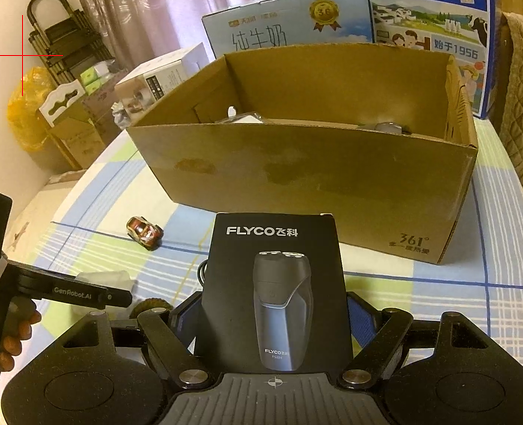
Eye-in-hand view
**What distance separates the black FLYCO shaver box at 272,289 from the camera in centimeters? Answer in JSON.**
{"value_cm": 11.8}

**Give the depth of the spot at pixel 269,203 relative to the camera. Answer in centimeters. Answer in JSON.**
{"value_cm": 26.2}

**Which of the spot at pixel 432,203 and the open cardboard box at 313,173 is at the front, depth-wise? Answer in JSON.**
{"value": "spot at pixel 432,203"}

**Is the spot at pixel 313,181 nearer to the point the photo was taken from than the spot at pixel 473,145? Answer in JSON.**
{"value": false}

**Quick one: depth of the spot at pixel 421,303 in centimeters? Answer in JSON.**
{"value_cm": 19.3}

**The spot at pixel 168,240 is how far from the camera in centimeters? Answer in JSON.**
{"value_cm": 32.4}

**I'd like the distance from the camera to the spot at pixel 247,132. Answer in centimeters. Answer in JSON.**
{"value_cm": 20.0}

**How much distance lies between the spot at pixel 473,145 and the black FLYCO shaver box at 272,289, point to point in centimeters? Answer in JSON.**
{"value_cm": 13.9}

